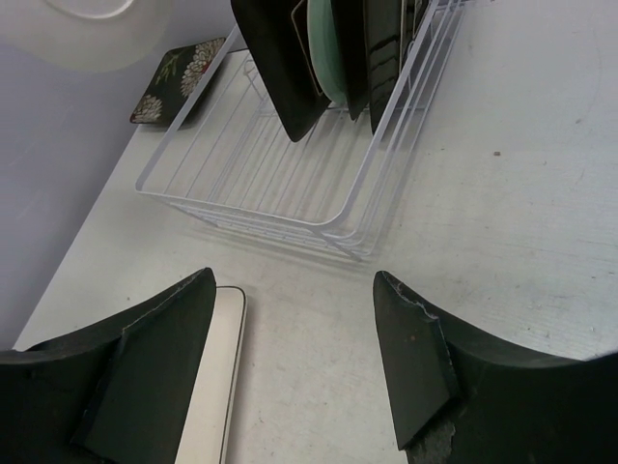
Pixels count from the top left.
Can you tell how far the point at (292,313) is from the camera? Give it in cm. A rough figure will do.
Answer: 42
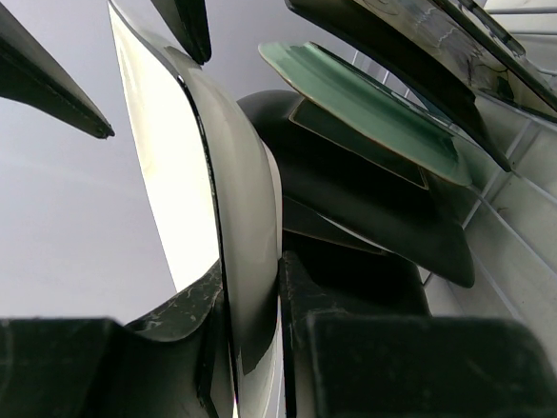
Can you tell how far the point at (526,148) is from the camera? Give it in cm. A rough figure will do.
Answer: 25
